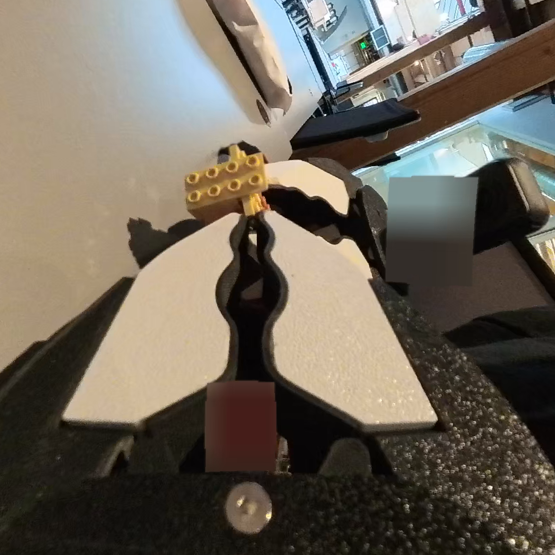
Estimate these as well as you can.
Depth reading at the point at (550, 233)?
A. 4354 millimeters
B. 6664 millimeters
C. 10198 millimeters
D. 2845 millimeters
D. 2845 millimeters
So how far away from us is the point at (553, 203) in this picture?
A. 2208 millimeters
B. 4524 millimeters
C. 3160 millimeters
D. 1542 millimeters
B. 4524 millimeters
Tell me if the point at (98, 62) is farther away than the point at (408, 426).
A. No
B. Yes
B. Yes
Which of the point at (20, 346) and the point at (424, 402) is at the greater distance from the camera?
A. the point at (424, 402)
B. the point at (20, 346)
B. the point at (20, 346)
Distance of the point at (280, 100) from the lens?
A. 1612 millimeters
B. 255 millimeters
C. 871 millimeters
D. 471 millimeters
D. 471 millimeters
